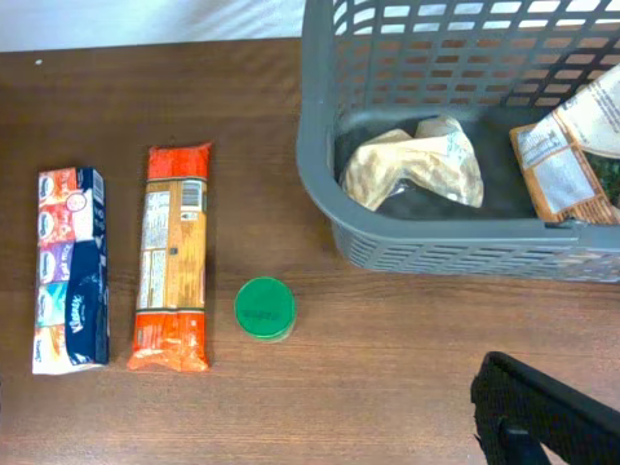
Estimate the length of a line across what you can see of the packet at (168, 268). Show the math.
Actual span ≈ 29.2 cm
Edge pixels: (168, 366), (169, 149)
Span in pixels = sqrt((169 - 168)^2 + (366 - 149)^2) = 217 px
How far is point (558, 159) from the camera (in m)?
0.459
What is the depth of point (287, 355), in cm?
51.4
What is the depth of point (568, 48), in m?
0.455
